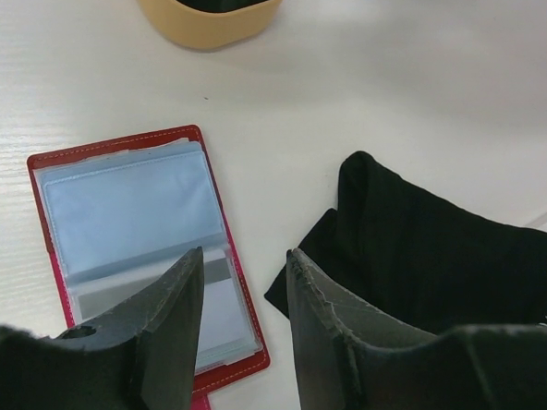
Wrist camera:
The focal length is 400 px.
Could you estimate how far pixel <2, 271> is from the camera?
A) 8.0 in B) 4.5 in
A)

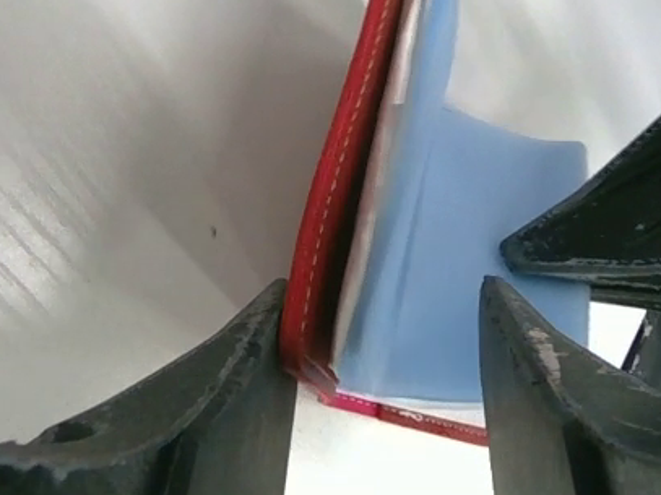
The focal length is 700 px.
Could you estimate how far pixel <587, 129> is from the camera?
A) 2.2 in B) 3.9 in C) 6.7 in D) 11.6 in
D)

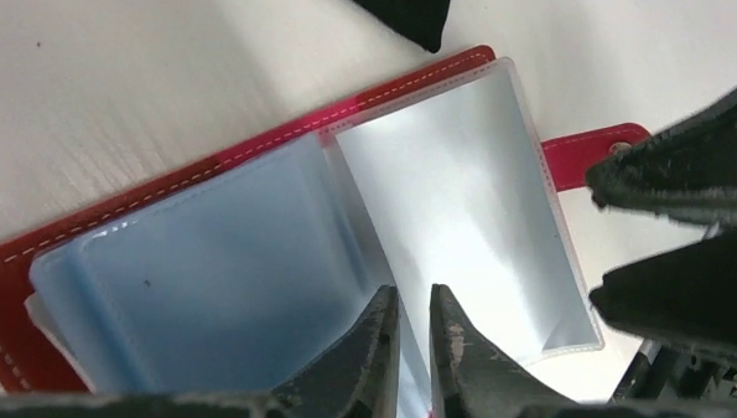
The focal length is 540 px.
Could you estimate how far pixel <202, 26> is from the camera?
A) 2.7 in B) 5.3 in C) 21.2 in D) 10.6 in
B)

